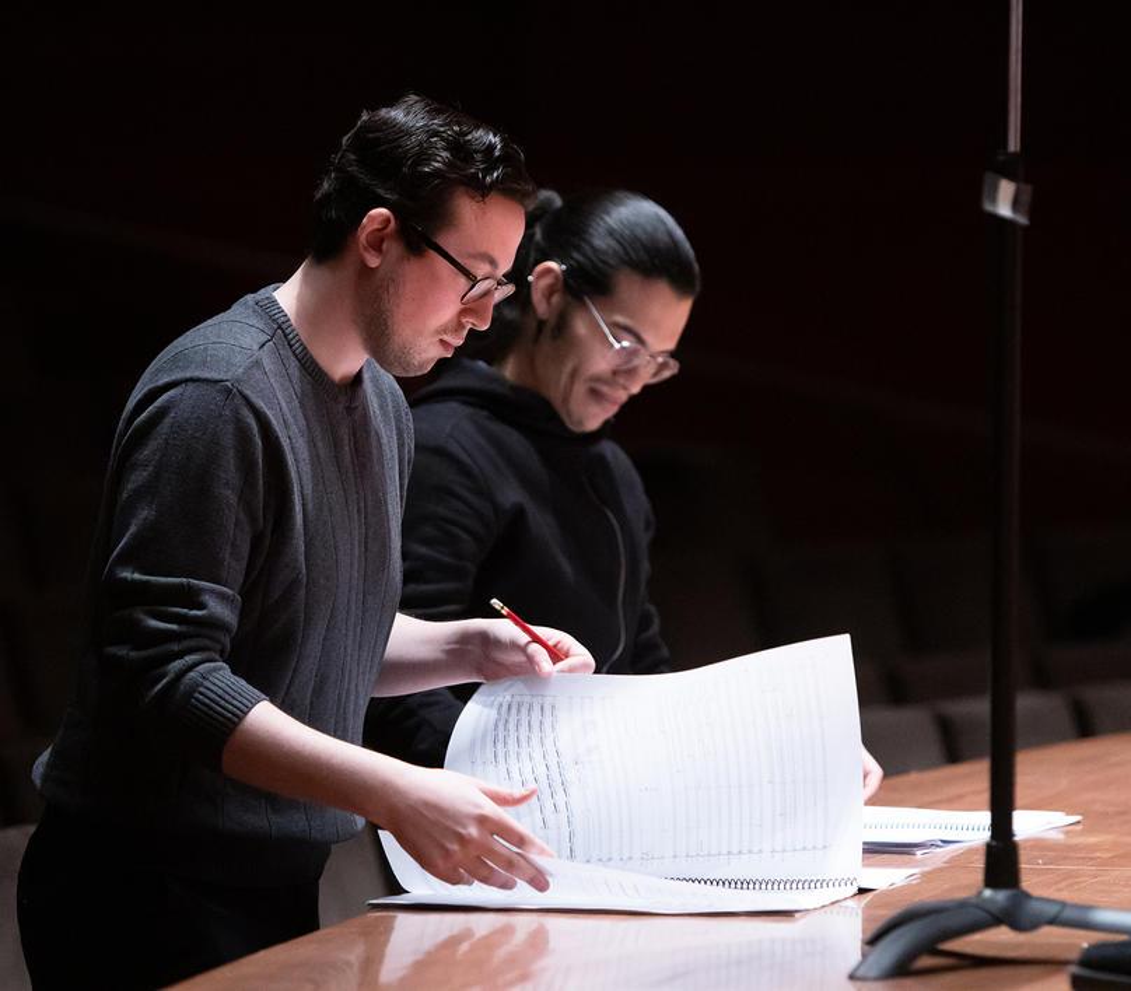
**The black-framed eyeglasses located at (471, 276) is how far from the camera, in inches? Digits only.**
97.4

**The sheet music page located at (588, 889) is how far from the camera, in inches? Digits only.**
94.2

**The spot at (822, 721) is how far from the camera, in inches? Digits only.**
97.6

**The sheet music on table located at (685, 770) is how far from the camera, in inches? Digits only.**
98.1

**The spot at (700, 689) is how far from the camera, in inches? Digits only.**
99.0

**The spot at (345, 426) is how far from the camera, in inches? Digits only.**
99.0

